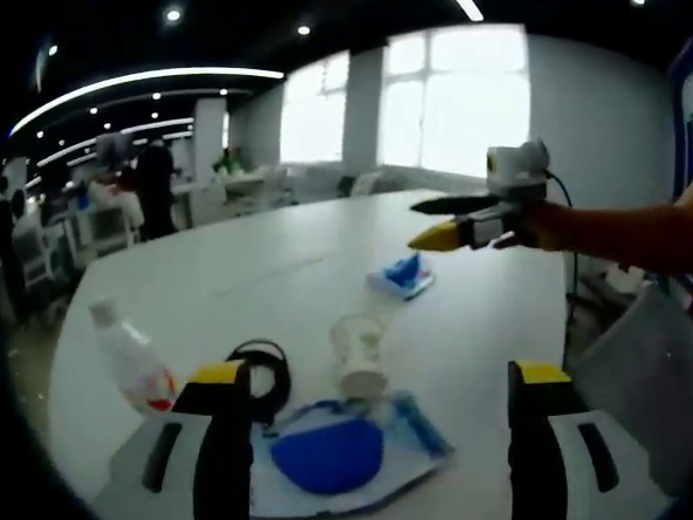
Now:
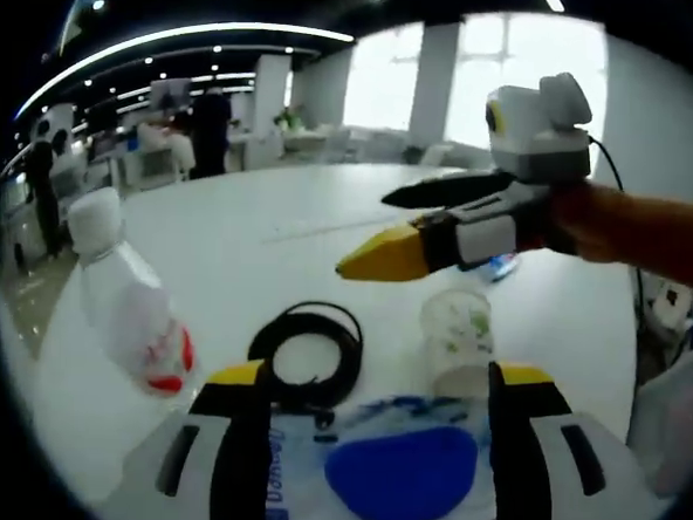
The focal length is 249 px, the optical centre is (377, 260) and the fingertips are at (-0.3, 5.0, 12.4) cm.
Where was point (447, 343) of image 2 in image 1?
[342, 358]
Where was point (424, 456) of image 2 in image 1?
[340, 441]
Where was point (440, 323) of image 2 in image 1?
[340, 344]
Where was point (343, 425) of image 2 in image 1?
[281, 424]
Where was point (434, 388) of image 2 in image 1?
[345, 392]
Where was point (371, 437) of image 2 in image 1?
[303, 431]
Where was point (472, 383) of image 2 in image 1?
[370, 386]
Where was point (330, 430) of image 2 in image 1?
[272, 429]
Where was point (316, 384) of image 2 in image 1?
[258, 398]
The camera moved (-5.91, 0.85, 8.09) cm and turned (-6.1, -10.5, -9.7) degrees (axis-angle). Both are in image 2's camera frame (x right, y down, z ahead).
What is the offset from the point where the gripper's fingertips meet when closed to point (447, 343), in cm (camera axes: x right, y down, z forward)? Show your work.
Match in image 1: (342, 358)
Lens distortion: too large to triangulate
Depth by eye ≈ 17.9 cm
Right of the camera ≈ 5.4 cm
Down from the camera ≈ 6.5 cm
From the fingertips = (right, down, depth) - fingertips = (5.4, 6.5, 17.9) - (-0.3, 5.0, 12.4) = (5.7, 1.5, 5.5) cm
Between the fingers? no
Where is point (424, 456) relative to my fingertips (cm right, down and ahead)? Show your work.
Match in image 1: (340, 441)
Lens distortion: too large to triangulate
Depth by eye ≈ 13.4 cm
Right of the camera ≈ 3.3 cm
Down from the camera ≈ 14.0 cm
From the fingertips = (right, down, depth) - fingertips = (3.3, 14.0, 13.4) - (-0.3, 5.0, 12.4) = (3.6, 9.0, 1.0) cm
Between the fingers? no
